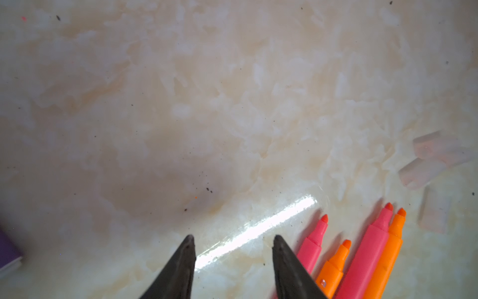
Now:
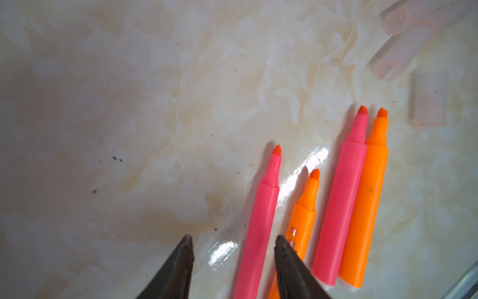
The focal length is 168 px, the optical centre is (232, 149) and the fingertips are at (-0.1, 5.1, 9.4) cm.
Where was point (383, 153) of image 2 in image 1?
[398, 243]
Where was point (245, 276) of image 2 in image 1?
out of view
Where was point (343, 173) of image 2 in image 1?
[366, 249]
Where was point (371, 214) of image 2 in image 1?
[381, 287]
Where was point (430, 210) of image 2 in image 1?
[419, 294]
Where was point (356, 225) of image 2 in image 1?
[368, 291]
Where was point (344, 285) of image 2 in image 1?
out of view
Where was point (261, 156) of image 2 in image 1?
[310, 218]
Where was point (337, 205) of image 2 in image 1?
[358, 273]
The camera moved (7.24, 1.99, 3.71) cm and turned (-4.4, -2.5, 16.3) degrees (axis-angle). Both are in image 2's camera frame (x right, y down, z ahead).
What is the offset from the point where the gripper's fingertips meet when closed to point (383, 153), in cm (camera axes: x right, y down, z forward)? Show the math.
Same point in image 1: (398, 243)
Lens distortion: small
Without the rotation = (398, 243) rotated by (4.4, 2.5, -16.3) degrees = (427, 180)
Disparity in x = 427 - 383 = 44 px
Pixels from centre = 427 - 232 = 195 px
Depth = (focal length * move right - pixels from centre * move ahead) / disparity = (168 * 7.24 - 195 * 3.71) / 44 = (1216.32 - 723.45) / 44 = 492.87 / 44 = 11.2 cm
Right of the camera = (x - centre x) * depth / focal length = (383 - 232) * 11.2 / 168 = 10.1 cm
Down from the camera = (y - centre y) * depth / focal length = (153 - 149) * 11.2 / 168 = 0.3 cm
Offset = (right, down, depth) - fingertips = (10.1, 0.3, 11.2) - (-0.1, 5.1, 9.4) = (10.2, -4.8, 1.8) cm
Between the fingers? no
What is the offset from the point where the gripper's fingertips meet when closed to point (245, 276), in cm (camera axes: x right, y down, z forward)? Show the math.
Same point in image 1: out of view, so can't triangulate
Depth by eye ≈ 11.5 cm
Right of the camera ≈ 0.9 cm
Down from the camera ≈ 8.2 cm
Offset = (right, down, depth) - fingertips = (0.9, 8.2, 11.5) - (-0.1, 5.1, 9.4) = (1.0, 3.1, 2.1) cm
Between the fingers? no
